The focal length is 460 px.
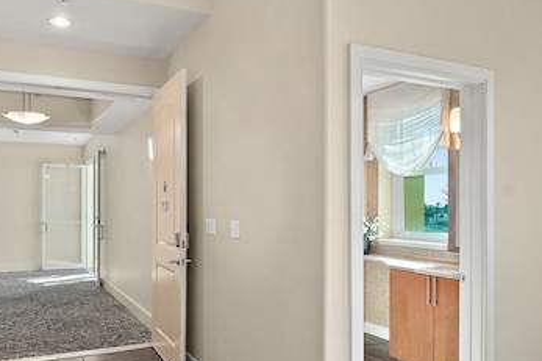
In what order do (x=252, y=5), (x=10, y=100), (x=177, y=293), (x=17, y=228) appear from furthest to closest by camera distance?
(x=17, y=228), (x=10, y=100), (x=177, y=293), (x=252, y=5)

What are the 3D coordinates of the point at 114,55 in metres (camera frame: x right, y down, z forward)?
(-1.38, -1.08, 3.97)

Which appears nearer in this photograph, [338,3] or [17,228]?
[338,3]

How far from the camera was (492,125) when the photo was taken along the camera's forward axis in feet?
9.10

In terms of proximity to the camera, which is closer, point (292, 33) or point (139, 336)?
point (292, 33)

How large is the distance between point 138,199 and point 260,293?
125 inches

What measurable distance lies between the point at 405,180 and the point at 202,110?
2432 millimetres

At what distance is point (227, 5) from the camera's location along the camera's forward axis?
3079mm

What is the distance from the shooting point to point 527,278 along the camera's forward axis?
288 centimetres

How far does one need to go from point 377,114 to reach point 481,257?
8.17 ft

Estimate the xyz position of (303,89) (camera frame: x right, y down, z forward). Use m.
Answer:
(0.14, -0.43, 2.31)

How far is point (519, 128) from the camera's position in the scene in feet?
9.50

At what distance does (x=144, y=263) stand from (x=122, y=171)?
1.63 m

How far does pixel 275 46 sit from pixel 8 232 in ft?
27.2

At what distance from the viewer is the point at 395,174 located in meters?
4.85

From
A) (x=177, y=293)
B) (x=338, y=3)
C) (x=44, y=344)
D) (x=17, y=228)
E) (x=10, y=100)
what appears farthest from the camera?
(x=17, y=228)

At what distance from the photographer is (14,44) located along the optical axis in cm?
355

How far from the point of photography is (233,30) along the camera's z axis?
3.00 meters

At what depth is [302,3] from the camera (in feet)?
7.72

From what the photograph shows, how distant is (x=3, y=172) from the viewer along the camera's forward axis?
8672 millimetres

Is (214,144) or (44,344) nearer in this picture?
(214,144)

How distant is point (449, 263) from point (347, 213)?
2.31 m

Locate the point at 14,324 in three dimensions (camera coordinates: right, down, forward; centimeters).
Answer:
(-284, 159, 470)
